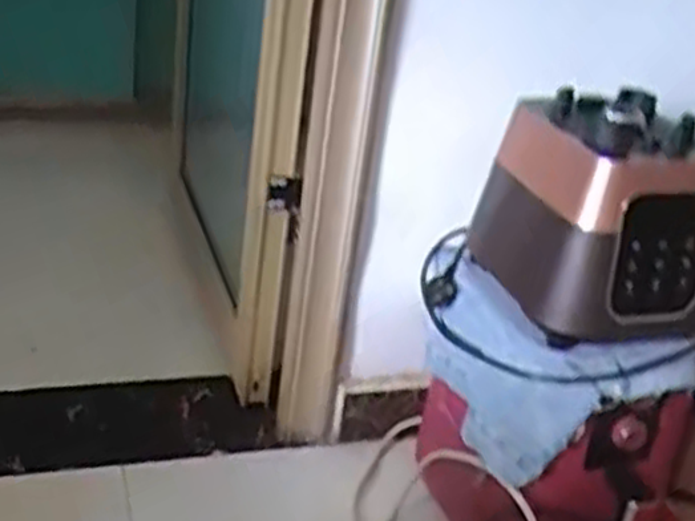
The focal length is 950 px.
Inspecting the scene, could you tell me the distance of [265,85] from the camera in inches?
44.00

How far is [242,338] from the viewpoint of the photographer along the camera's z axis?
125.6cm

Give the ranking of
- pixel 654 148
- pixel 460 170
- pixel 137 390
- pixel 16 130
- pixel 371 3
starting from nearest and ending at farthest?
pixel 654 148, pixel 371 3, pixel 460 170, pixel 137 390, pixel 16 130

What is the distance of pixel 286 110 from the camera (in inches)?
43.49

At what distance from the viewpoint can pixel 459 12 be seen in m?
1.011

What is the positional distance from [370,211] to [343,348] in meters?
0.183

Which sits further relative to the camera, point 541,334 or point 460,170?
point 460,170

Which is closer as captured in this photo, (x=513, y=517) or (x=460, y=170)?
(x=513, y=517)

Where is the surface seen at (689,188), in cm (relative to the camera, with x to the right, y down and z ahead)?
(30.7, -6.5, 87.4)

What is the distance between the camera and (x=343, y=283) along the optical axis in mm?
1160

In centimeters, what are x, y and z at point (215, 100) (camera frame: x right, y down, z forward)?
(-22.7, -27.6, 163.5)

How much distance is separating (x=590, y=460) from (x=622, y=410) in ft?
0.216

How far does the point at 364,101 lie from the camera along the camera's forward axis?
1067 mm

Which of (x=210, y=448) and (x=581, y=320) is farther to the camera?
(x=210, y=448)

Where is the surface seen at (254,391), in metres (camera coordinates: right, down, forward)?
(-0.123, 0.173, 1.257)

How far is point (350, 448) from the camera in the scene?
1.236 meters

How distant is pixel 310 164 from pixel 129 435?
16.83 inches

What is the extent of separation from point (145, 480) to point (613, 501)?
54.5 centimetres

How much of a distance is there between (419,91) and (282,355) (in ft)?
1.287

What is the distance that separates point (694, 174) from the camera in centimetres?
88.0

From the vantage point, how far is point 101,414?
1242mm

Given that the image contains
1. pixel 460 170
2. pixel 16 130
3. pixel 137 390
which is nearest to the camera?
pixel 460 170

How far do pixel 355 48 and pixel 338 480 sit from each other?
0.527 m
